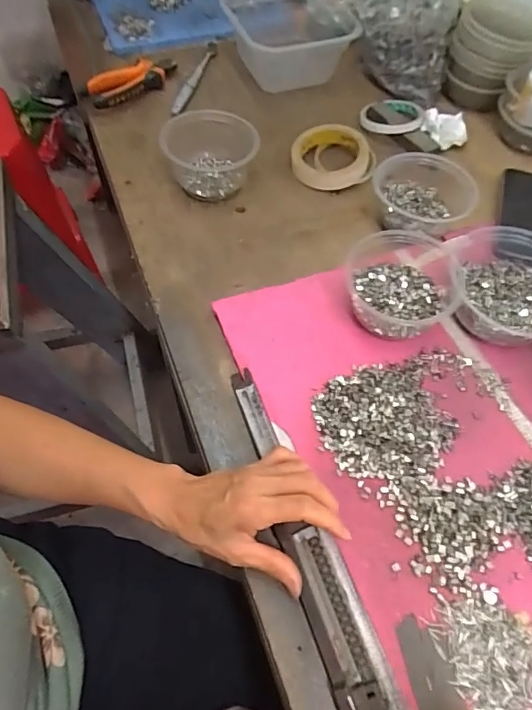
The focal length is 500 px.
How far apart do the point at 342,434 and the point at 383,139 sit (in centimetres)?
44.7

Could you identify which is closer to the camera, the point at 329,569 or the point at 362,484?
the point at 329,569

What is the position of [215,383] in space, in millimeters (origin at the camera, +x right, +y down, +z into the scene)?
(-49, 28, 494)

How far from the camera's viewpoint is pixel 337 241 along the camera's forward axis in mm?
597

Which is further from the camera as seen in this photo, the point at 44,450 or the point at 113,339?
the point at 113,339

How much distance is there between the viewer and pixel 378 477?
1.447 feet

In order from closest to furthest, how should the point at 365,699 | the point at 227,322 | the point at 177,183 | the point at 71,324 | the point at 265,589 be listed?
1. the point at 365,699
2. the point at 265,589
3. the point at 227,322
4. the point at 177,183
5. the point at 71,324

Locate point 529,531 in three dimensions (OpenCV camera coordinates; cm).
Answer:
(22.0, 14.7, 41.8)

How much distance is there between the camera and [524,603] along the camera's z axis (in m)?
0.395

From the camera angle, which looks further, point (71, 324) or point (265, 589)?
point (71, 324)

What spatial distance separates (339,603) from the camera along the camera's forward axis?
383mm

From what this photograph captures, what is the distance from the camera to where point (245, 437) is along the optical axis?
466mm

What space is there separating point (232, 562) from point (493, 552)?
8.39 inches

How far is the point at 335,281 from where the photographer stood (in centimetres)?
54.5

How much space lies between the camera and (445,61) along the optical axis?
74.2 centimetres

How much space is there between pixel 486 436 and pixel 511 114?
1.508ft

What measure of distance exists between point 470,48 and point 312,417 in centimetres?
56.6

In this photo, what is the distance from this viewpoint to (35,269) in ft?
2.951

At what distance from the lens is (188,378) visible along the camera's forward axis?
1.640 feet

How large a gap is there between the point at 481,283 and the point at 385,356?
13.9 centimetres

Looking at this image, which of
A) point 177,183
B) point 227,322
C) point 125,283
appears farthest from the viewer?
point 125,283

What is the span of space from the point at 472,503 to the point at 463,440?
6.0 centimetres

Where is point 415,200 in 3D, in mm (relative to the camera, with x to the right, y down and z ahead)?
(177, -183, 591)
